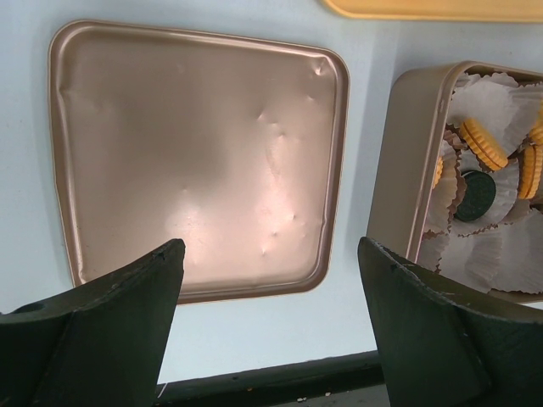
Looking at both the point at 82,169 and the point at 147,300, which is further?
the point at 82,169

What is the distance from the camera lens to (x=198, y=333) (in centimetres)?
26.6

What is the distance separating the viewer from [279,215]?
257 mm

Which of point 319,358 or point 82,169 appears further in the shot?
point 319,358

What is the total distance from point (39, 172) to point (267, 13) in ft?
0.575

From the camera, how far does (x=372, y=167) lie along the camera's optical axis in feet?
0.888

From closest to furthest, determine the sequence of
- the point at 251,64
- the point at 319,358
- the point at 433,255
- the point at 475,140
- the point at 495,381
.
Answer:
the point at 495,381, the point at 251,64, the point at 475,140, the point at 433,255, the point at 319,358

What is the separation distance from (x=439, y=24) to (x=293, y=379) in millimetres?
331

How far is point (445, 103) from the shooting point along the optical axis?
0.210m

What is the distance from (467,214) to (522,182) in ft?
0.173

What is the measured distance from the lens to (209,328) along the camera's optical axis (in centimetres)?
26.8

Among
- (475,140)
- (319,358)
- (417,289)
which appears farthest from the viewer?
(319,358)

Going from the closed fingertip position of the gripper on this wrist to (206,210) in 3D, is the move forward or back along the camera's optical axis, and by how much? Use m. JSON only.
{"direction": "forward", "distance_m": 0.089}

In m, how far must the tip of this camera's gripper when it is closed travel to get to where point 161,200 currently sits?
0.111

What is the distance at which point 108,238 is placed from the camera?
0.734 ft

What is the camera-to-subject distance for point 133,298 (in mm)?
96

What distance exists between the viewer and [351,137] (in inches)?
10.16

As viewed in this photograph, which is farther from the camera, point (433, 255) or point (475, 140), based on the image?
point (433, 255)

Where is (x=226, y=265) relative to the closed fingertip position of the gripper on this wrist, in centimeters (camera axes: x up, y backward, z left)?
(-2.8, -10.6, 3.5)

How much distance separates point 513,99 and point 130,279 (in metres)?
0.324

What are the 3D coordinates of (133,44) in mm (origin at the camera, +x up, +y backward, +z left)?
(97, -197, 85)

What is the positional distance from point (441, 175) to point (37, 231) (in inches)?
11.86

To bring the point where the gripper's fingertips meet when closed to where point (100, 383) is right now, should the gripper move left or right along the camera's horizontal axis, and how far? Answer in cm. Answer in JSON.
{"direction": "left", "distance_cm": 4.0}

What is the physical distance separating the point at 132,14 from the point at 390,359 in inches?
8.70

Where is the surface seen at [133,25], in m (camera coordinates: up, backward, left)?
(0.107, -0.194, 0.083)

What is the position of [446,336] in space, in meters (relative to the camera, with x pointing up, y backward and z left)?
(-0.029, -0.074, -0.039)

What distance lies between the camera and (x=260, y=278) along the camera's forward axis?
267mm
